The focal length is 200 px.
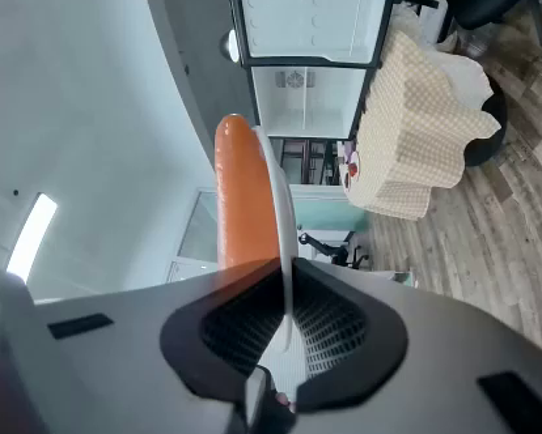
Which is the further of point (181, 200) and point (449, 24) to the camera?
point (181, 200)

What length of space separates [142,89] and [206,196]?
4.517 feet

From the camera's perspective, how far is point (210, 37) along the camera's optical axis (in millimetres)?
2485

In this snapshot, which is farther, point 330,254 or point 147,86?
point 330,254

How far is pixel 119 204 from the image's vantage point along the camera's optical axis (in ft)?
7.389

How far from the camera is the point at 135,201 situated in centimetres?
239.4

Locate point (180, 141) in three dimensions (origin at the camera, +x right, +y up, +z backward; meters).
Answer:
(-0.995, 0.762, -1.935)

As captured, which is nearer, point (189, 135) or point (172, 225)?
point (189, 135)

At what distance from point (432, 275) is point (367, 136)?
1.189m

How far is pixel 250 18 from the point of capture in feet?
1.110

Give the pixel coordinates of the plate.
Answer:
(287, 228)

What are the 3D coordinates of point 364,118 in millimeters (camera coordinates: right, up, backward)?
(358, 366, -635)

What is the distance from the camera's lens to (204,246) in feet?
8.192

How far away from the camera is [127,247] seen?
212.5 cm

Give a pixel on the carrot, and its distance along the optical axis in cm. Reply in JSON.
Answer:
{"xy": [244, 195], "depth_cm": 12.0}

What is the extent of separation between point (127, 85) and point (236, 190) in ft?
6.813

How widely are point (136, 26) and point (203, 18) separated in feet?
7.420

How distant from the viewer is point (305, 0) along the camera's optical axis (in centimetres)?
27.7

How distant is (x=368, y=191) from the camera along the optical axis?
2.186ft
